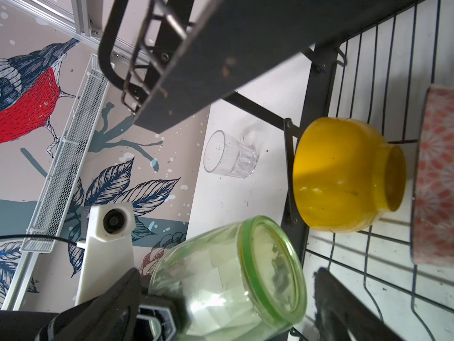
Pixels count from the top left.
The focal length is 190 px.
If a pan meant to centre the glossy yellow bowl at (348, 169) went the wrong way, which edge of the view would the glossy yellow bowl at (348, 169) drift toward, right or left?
Right
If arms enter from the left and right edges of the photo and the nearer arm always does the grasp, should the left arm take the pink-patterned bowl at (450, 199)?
No
